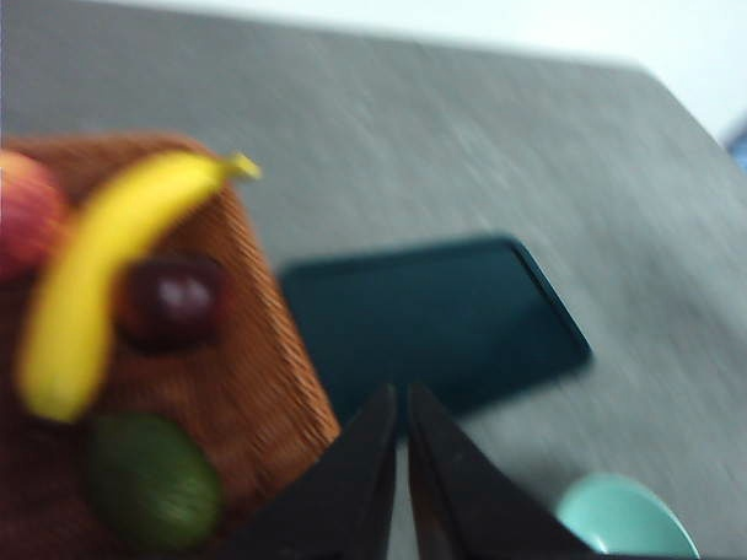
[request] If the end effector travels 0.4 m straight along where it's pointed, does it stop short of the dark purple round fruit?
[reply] no
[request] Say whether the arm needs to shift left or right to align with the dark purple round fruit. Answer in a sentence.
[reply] For the dark purple round fruit, it's left.
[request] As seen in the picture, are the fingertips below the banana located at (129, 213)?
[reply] Yes.
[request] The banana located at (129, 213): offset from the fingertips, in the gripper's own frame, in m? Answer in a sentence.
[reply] In the end effector's frame, the offset from the fingertips to the banana located at (129, 213) is 0.17 m to the left, 0.02 m down and 0.24 m forward.
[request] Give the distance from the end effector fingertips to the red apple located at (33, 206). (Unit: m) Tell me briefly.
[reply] Approximately 0.29 m.
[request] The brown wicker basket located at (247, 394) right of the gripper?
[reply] no
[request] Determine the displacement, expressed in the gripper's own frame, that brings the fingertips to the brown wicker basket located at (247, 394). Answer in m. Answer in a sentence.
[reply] Go 0.10 m to the left, 0.13 m down and 0.20 m forward.
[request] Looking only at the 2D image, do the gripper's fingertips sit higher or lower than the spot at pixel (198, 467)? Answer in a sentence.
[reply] In the 2D image, the gripper's fingertips appear higher than the spot at pixel (198, 467).
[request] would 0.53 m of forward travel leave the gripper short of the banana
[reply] no
